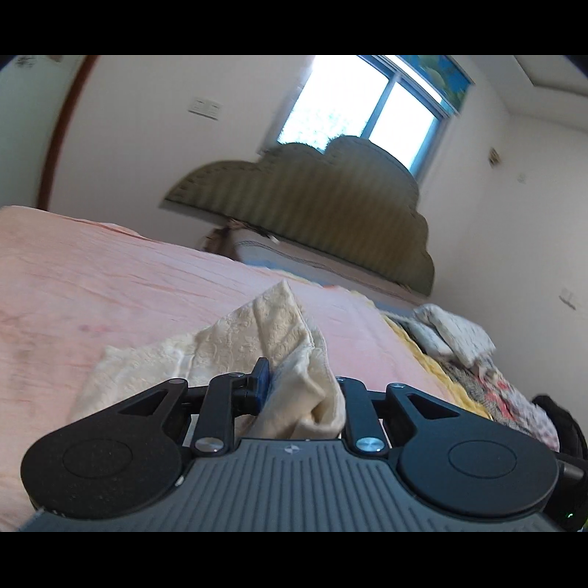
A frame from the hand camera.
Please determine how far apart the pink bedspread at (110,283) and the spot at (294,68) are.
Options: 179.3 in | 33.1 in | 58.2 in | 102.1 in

58.2 in

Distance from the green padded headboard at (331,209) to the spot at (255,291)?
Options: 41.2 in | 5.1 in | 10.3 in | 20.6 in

41.2 in

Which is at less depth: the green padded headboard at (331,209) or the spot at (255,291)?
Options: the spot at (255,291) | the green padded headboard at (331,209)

the spot at (255,291)

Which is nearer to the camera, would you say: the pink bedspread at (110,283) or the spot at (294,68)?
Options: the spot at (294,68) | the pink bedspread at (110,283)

the pink bedspread at (110,283)

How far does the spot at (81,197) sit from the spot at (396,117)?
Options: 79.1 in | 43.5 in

79.1 in

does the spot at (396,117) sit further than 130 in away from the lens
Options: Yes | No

No

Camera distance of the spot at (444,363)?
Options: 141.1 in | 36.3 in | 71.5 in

36.3 in

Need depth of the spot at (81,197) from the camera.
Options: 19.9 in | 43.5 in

43.5 in

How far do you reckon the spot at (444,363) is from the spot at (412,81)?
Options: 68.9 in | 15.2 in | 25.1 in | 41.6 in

68.9 in

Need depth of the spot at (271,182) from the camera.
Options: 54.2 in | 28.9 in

54.2 in

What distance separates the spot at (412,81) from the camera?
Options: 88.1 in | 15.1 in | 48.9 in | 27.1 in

48.9 in

